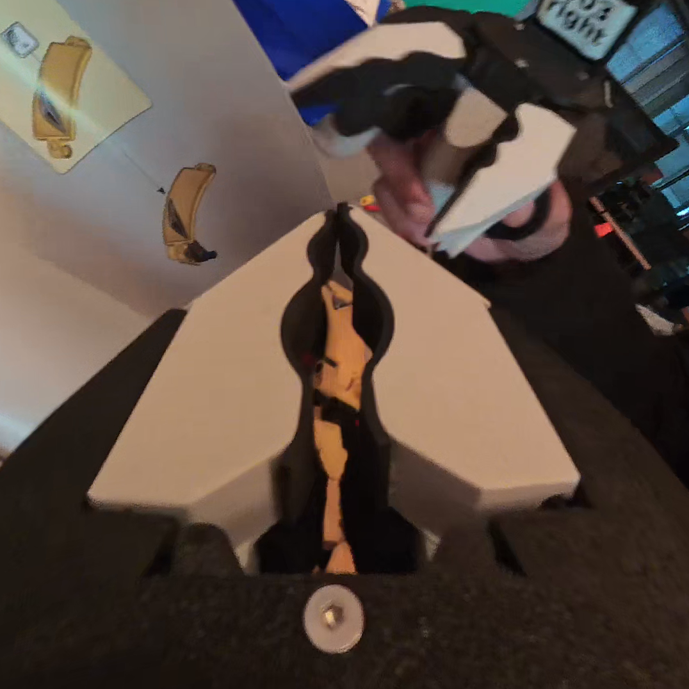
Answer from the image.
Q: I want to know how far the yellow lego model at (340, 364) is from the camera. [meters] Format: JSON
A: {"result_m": 0.237}
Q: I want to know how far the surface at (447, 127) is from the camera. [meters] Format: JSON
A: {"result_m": 0.225}
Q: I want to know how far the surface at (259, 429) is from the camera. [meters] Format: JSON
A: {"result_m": 0.076}
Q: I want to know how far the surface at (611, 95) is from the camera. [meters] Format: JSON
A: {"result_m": 1.185}
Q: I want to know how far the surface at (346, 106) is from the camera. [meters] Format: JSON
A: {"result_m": 0.195}
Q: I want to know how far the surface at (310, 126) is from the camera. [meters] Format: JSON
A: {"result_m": 0.416}
